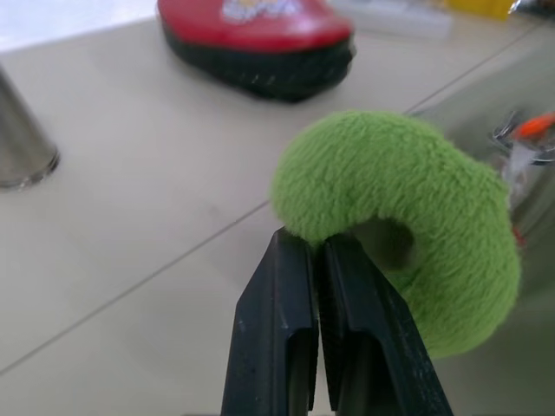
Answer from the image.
Question: which is deeper the spot at pixel <19, 362> or the spot at pixel <454, 224>
Answer: That's the spot at pixel <19, 362>.

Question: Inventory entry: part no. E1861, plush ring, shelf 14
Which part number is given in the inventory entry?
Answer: The part number in the entry is E1861.

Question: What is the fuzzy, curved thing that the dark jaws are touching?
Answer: It looks like a soft green plush ring or loop.

Question: What is the direct line distance between the green plush keychain at <408, 217> and the spot at pixel <454, 224>? Round it.
Answer: The distance is about 1 centimeter.

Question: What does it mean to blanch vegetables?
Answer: Boil them briefly, then cool them in ice water

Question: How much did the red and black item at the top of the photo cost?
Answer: The photo doesn't show a price, so I can't tell what it cost.

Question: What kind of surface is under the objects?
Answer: A pale, smooth surface with thin seams

